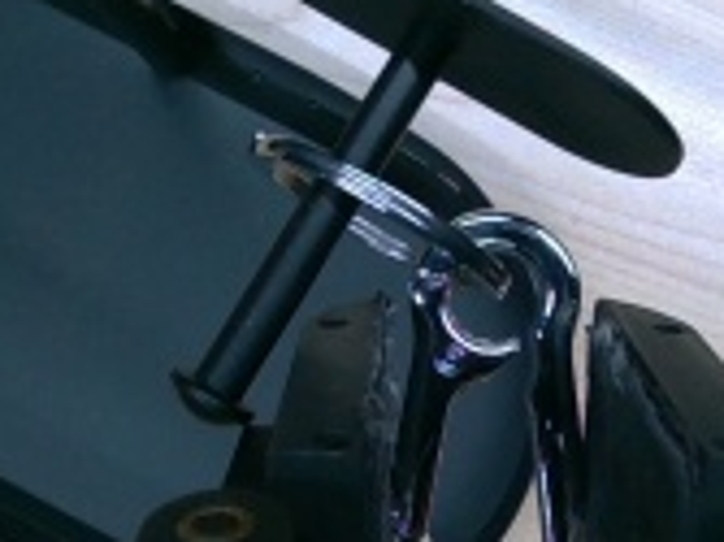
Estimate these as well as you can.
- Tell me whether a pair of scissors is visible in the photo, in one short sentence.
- No, there are no scissors in view.
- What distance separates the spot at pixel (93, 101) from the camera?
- approximately 28.9cm
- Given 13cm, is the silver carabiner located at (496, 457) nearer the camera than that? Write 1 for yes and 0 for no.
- 0
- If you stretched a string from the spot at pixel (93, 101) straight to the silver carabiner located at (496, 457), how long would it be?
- approximately 15.9cm
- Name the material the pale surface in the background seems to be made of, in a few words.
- light-coloured wood
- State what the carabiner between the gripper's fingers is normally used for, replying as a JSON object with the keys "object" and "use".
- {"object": "carabiner", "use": "clipping or connecting things together, such as keys, ropes or straps"}
